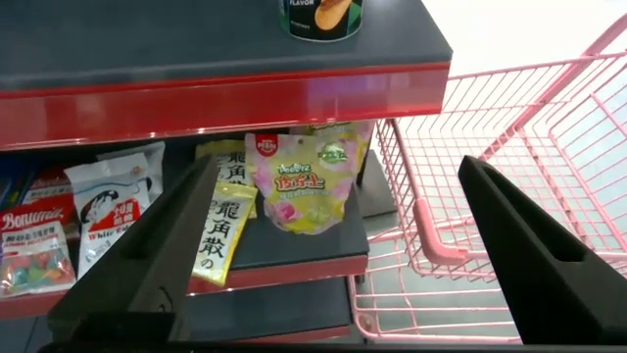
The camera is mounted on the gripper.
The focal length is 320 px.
The range from the camera to the spot at pixel (235, 64) is 228 millimeters.
The distance from the camera to the spot at pixel (318, 271) is 579 millimeters.
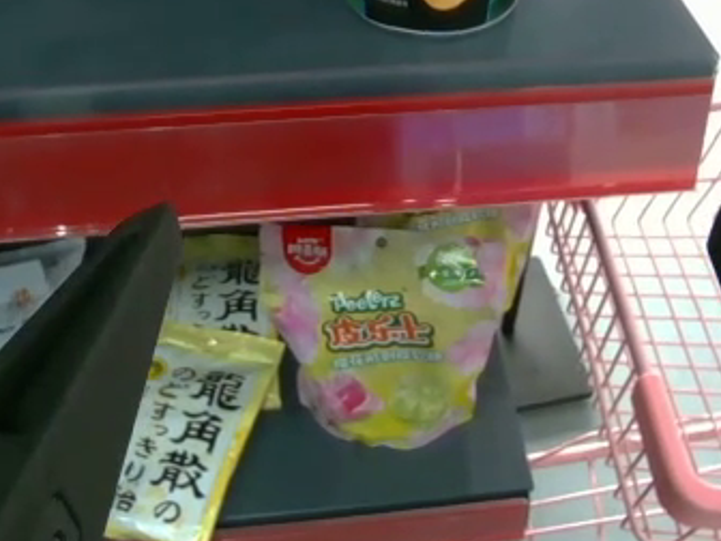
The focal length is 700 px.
The range from the camera to the spot at pixel (417, 368) is 518 millimeters.
The distance from the camera to the spot at pixel (99, 348) is 89 millimeters.
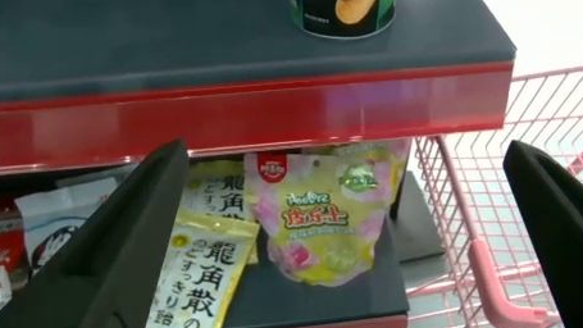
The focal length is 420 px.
The range from the camera to the yellow-green bag at (319, 212) is 496 millimeters.
The distance from the camera to the spot at pixel (89, 317) is 69 millimeters.
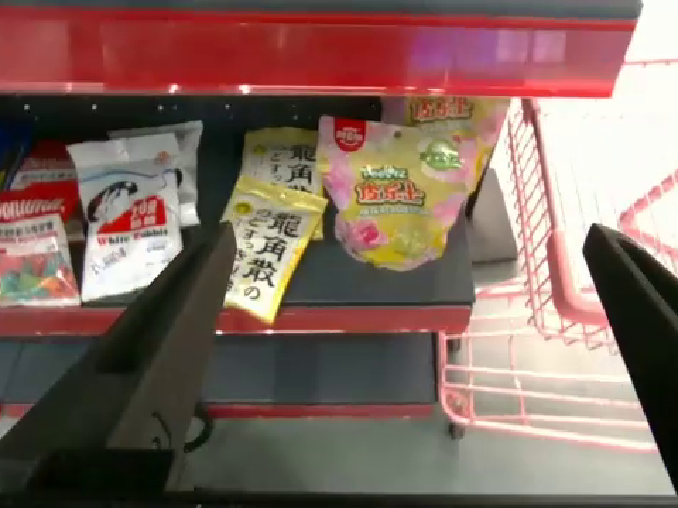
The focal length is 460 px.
The range from the camera to the spot at pixel (99, 367) is 78 millimeters.
The distance from the camera to the spot at pixel (243, 174) is 661 millimeters.
